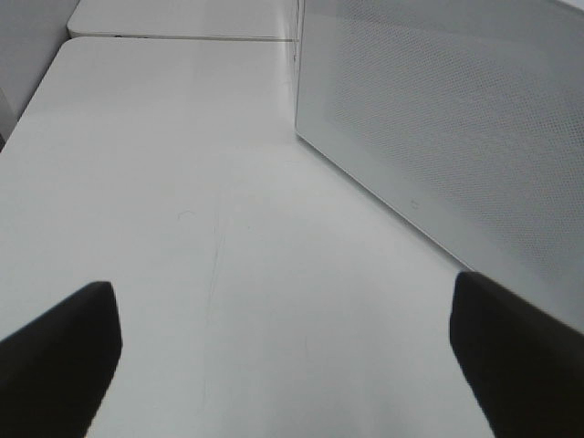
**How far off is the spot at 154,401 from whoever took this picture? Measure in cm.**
About 34.1 cm.

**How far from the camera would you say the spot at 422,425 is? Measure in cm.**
About 33.4 cm.

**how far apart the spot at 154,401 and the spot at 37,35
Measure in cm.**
About 50.7 cm.

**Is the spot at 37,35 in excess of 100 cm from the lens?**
No.

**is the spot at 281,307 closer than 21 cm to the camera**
No.

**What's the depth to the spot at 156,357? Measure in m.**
About 0.363 m.

